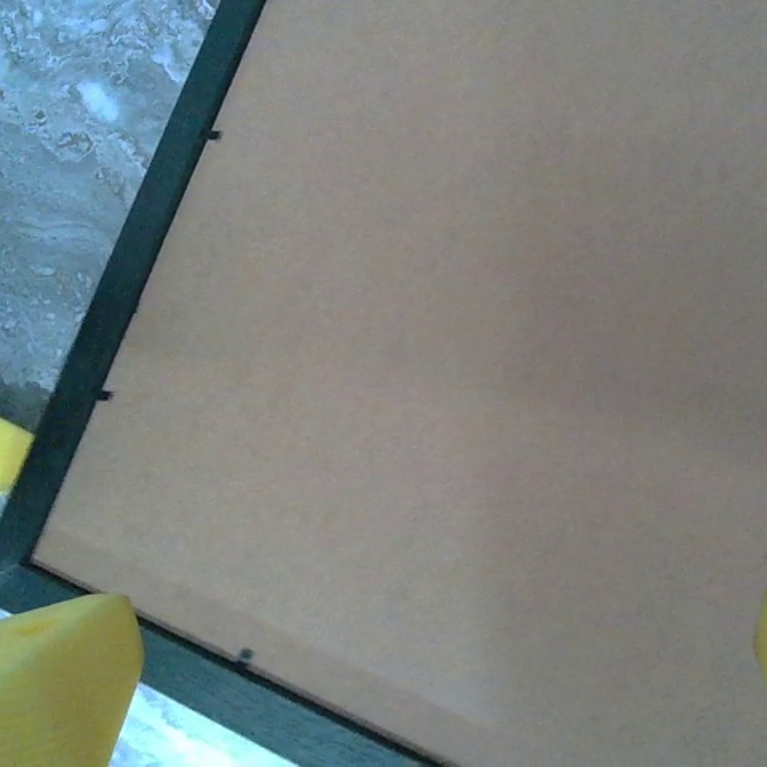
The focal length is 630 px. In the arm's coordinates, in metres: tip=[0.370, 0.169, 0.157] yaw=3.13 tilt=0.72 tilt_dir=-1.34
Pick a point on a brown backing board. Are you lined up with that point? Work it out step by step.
Brown backing board: pixel (532, 339)
Where the gripper would land if lowered vertically: (525, 576)
Gap right in the image ≈ 0.008 m
Gap up in the image ≈ 0.088 m
Image right, in the arm's axes = (cos(yaw), sin(yaw)) = (cos(3.13), sin(3.13)) = (-1.000, 0.012)
Image up, in the arm's axes = (-sin(yaw), cos(yaw)) = (-0.012, -1.000)
Move = gap right × image right + gap up × image up = 0.008 × (-1.000, 0.012) + 0.088 × (-0.012, -1.000) = (-0.009, -0.088) m
New position = tip + move = (0.370, 0.169) + (-0.009, -0.088) = (0.361, 0.081) m
Distance to move = √((-0.009)² + (-0.088)²) = 0.088 m
Lined up (within 0.02 m)? 0.088 ≥ 0.02, so no
